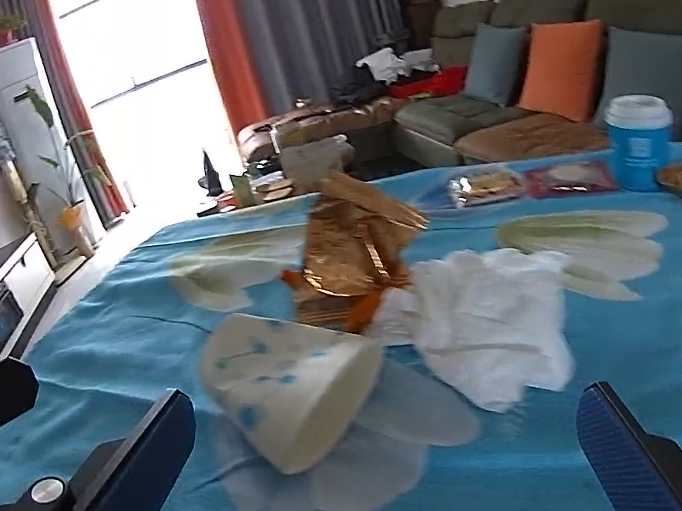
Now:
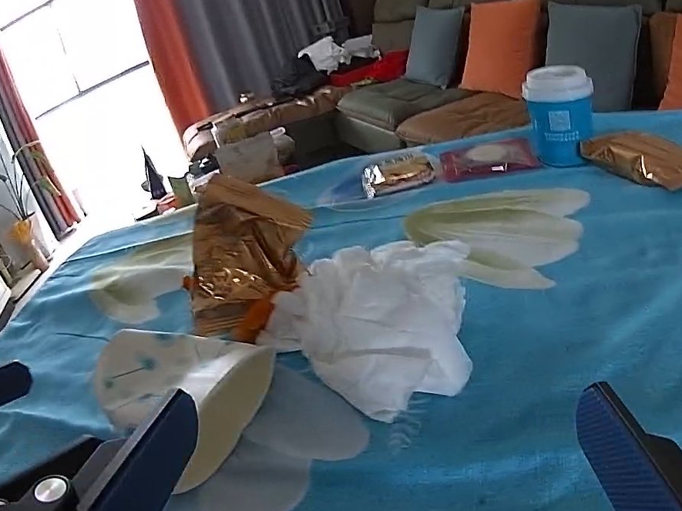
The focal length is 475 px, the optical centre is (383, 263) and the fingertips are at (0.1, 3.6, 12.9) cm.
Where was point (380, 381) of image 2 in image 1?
[496, 373]
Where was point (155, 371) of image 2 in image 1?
[267, 355]
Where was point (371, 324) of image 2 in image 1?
[488, 322]
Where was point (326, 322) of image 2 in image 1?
[441, 318]
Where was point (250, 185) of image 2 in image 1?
[364, 183]
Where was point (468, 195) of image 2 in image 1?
[554, 211]
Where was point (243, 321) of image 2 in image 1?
[347, 315]
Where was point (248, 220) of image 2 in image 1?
[365, 218]
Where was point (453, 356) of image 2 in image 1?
[560, 354]
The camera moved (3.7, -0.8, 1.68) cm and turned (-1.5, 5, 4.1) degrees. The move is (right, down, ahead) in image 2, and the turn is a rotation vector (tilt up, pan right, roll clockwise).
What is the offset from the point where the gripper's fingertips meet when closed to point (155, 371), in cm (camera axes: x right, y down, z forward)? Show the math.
Match in image 1: (267, 355)
Lens distortion: too large to triangulate
Depth by eye ≈ 20.7 cm
Right of the camera ≈ -11.1 cm
Down from the camera ≈ 5.2 cm
From the fingertips = (right, down, depth) - fingertips = (-11.1, 5.2, 20.7) - (0.1, 3.6, 12.9) = (-11.2, 1.6, 7.8) cm
If I closed now, would that point be between the fingertips? no
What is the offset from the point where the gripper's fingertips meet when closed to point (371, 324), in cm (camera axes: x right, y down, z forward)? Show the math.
Match in image 1: (488, 322)
Lens distortion: small
Corrected for the turn = (488, 322) rotated by (1.5, -5, -4.1) degrees = (448, 303)
Shift in x = 448 - 371 = 77 px
Pixels from centre = 448 - 383 = 65 px
Depth = (focal length × move right - pixels from centre × move ahead) / shift = (475 × 3.7 - 65 × 1.68) / 77 = (1757.5 - 109.2) / 77 = 1648.3 / 77 = 21.4 cm
Right of the camera = (x - centre x) × depth / focal length = (371 - 383) × 21.4 / 475 = -0.5 cm
Down from the camera = (y - centre y) × depth / focal length = (324 - 263) × 21.4 / 475 = 2.7 cm
From the fingertips = (right, down, depth) - fingertips = (-0.5, 2.7, 21.4) - (0.1, 3.6, 12.9) = (-0.6, -0.9, 8.5) cm
If I closed now, would that point be between the fingertips? no
